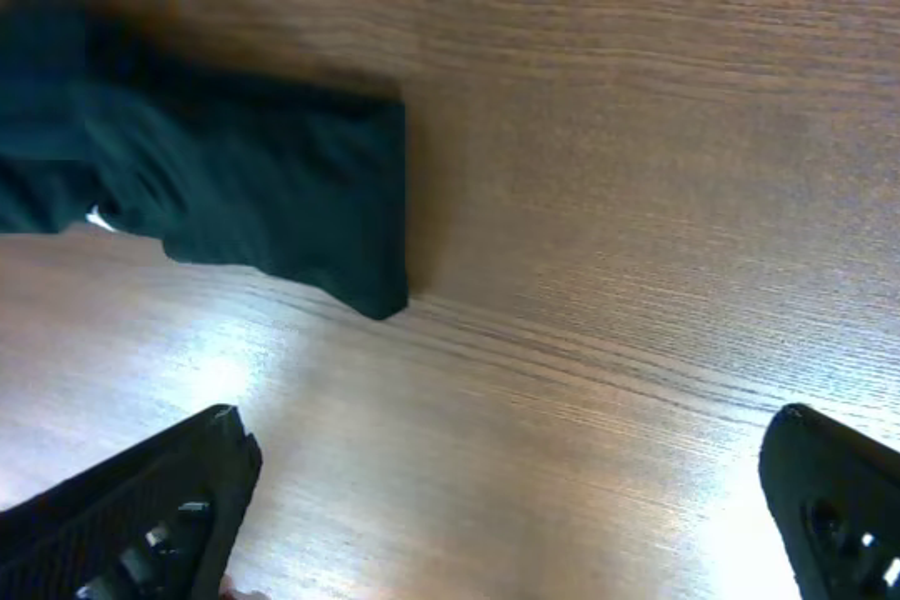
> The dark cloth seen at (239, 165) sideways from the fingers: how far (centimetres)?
15.2 left
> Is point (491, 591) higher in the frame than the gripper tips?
no
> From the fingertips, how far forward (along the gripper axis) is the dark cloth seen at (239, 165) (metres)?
0.233
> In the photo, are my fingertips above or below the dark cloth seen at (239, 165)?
below
